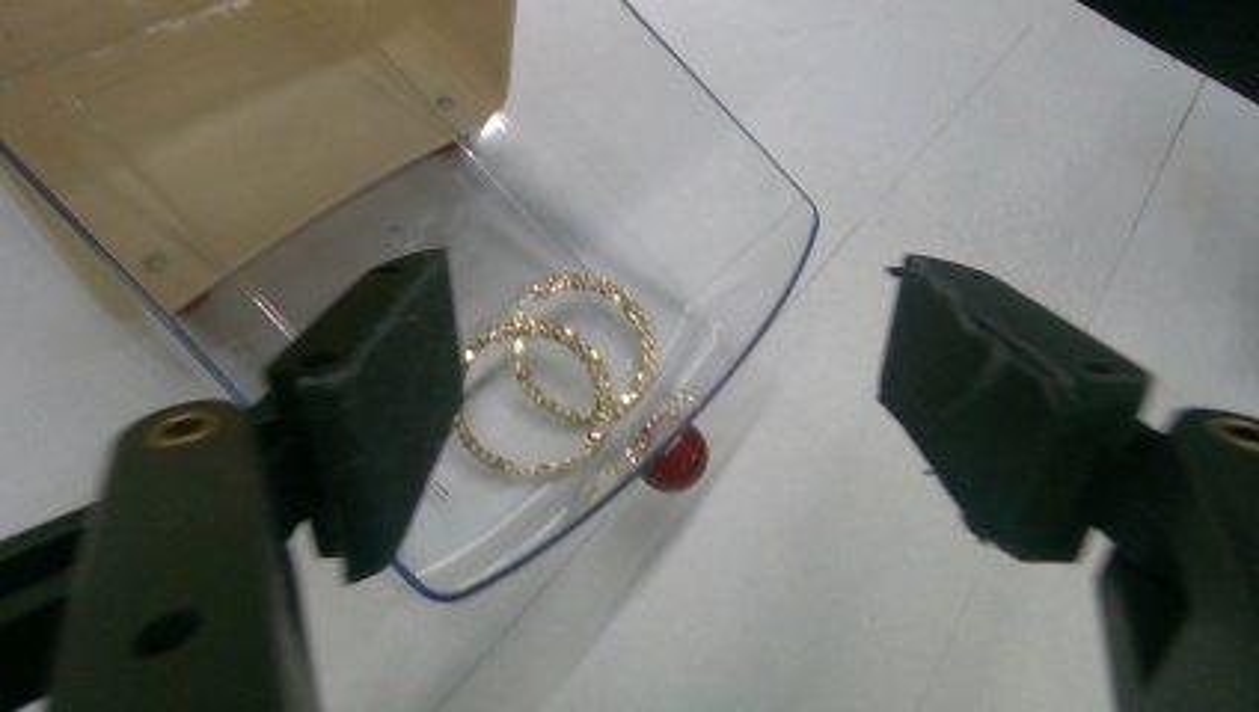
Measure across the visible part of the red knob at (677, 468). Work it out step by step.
Physical span ≈ 1.5 cm
Edge pixels: (659, 487), (705, 441)
Apparent span = √((705 - 659)² + (487 - 441)²) = 65 px
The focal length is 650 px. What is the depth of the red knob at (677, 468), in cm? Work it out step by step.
Depth = focal length · physical span / apparent span = 650 · 1.5 / 65 = 15.0 cm
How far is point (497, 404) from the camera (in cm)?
17.9
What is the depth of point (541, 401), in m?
0.181
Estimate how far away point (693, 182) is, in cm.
23.9
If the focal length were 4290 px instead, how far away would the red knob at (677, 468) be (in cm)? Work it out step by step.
Depth = focal length · physical span / apparent span = 4290 · 1.5 / 65 = 99.0 cm
